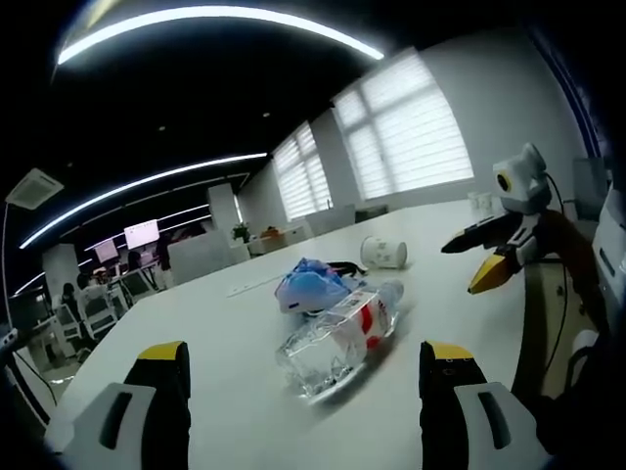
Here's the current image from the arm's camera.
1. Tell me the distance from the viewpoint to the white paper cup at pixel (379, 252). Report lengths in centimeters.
40.5
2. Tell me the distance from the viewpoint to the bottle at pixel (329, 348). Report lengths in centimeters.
15.1
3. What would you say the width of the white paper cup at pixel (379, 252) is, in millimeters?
59
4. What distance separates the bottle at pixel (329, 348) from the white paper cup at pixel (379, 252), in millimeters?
293
